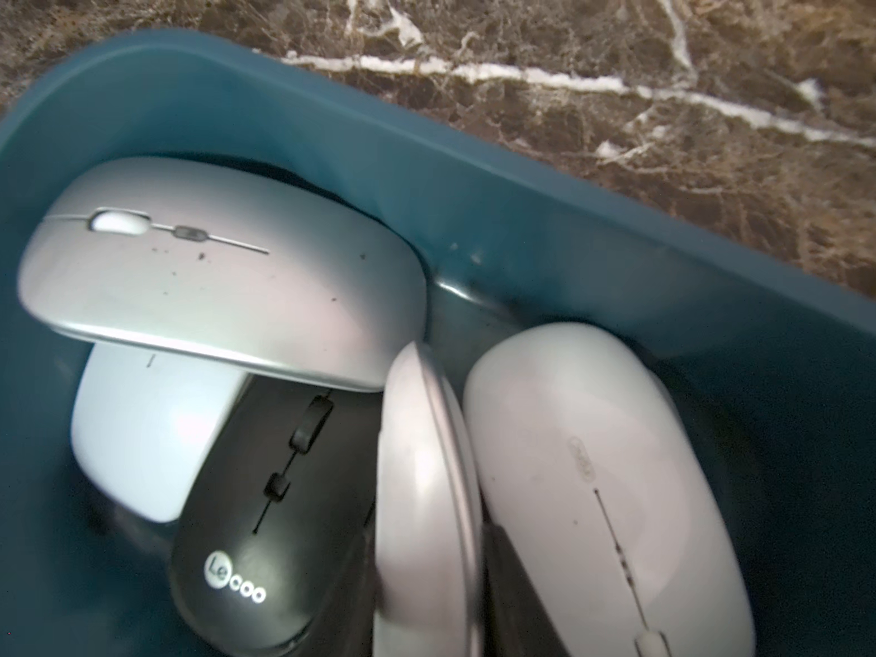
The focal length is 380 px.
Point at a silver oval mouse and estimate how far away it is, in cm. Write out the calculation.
Position in the image: (191, 257)
Edges: (210, 357), (246, 172)
Span in the image = √((246 − 210)² + (357 − 172)²) = 188 px
Physical span ≈ 5.2 cm
Distance from the camera = focal length × physical span / span in the image = 380 × 5.2 / 188 = 10.5 cm
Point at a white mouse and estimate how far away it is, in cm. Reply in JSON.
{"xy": [154, 401], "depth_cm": 12.5}
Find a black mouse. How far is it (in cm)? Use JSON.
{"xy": [277, 509], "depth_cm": 11.1}
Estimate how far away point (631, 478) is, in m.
0.098
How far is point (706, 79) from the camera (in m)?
0.141
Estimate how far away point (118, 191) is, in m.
0.103
